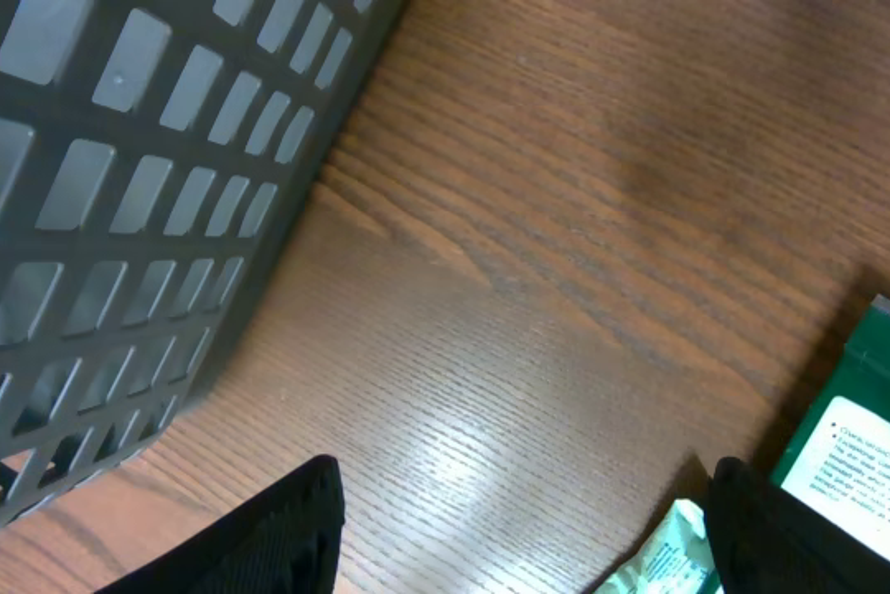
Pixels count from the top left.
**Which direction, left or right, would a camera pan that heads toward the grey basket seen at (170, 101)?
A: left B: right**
A

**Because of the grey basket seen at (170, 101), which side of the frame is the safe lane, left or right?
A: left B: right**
B

